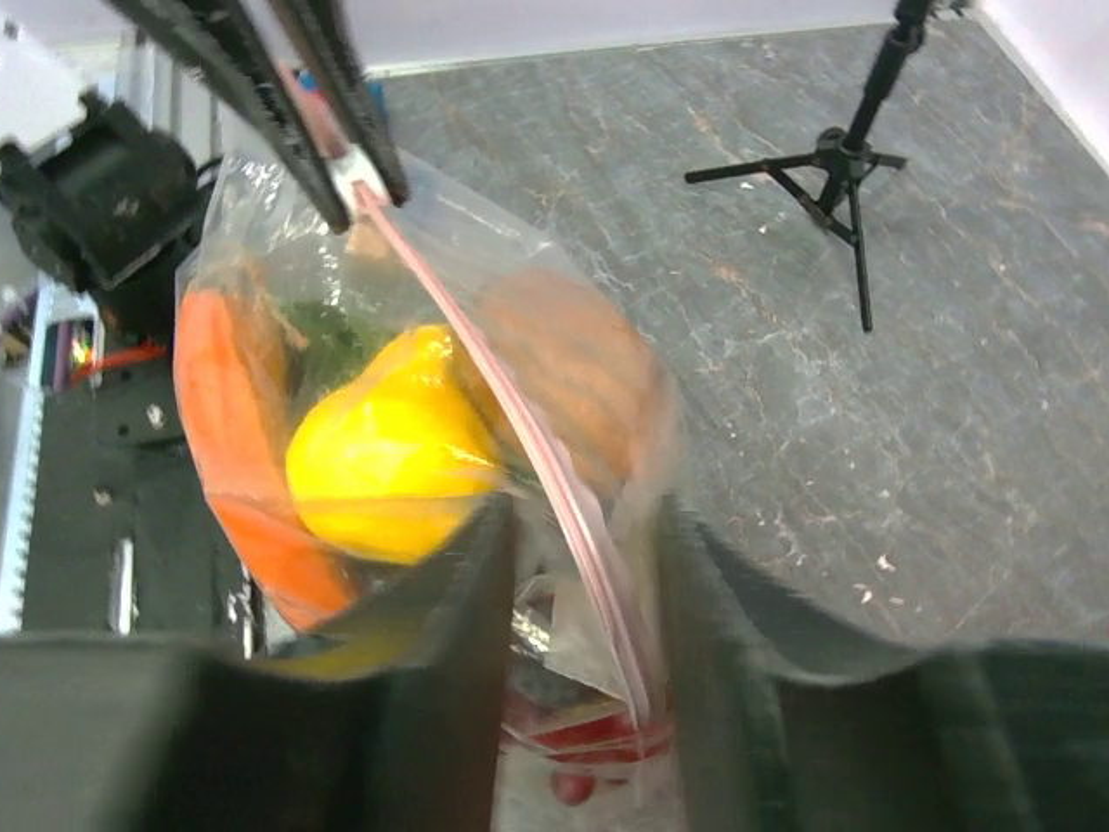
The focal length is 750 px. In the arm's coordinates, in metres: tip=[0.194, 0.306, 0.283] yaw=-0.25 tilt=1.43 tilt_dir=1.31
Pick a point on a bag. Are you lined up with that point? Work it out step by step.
Bag: pixel (416, 373)
Going straight down, the gripper lands at: (544, 725)
Gap right in the picture ~ -0.048 m
Gap up in the picture ~ 0.068 m
Picture right, in the arm's axes = (cos(yaw), sin(yaw)) = (cos(-0.25), sin(-0.25)) = (0.969, -0.247)
Picture up, in the arm's axes = (-sin(yaw), cos(yaw)) = (0.247, 0.969)
Move = gap right * picture right + gap up * picture up = -0.048 * (0.969, -0.247) + 0.068 * (0.247, 0.969) = (-0.030, 0.078) m
Target = tip + move = (0.194, 0.306) + (-0.030, 0.078) = (0.164, 0.384) m
Length of the move = sqrt((-0.030)**2 + 0.078**2) = 0.084 m
Lined up (within 0.02 m)? 0.084 >= 0.02, so no
